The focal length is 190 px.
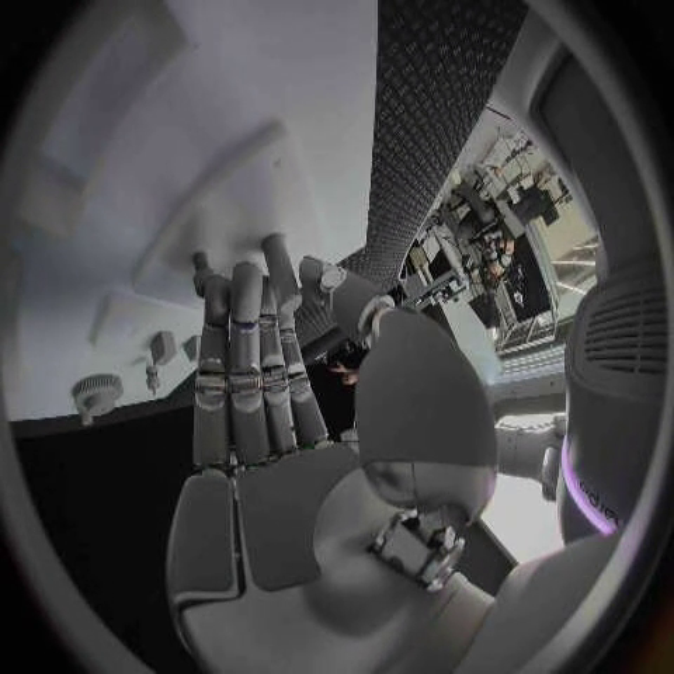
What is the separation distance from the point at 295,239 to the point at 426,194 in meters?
0.165

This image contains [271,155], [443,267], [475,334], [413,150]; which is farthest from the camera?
[475,334]

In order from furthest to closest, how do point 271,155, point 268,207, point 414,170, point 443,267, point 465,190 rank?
1. point 465,190
2. point 443,267
3. point 414,170
4. point 268,207
5. point 271,155

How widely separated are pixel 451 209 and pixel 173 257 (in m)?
2.617

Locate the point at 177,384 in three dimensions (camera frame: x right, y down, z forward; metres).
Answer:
(-0.256, 0.065, 0.249)

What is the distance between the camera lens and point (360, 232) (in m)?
0.183

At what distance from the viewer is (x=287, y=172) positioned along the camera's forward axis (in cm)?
8.3

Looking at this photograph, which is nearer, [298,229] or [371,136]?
[371,136]

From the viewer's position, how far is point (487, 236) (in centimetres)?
180.0

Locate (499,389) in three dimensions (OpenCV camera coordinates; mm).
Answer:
(2909, 757, 2464)

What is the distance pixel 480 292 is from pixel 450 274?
6.785 feet

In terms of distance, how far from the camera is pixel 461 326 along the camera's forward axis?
8.674ft

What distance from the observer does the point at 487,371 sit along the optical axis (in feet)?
8.315

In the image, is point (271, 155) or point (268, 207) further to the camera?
point (268, 207)

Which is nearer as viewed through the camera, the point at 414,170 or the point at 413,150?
the point at 413,150

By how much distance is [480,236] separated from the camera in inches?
72.88

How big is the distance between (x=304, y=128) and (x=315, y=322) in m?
0.361

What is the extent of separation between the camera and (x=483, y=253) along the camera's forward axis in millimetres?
1954

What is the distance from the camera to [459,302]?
103.00 inches

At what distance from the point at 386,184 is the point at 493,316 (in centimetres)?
328.4

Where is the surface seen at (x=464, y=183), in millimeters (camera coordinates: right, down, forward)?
(1504, -1382, 1565)

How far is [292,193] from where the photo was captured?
0.321 feet

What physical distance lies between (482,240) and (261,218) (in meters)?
2.853
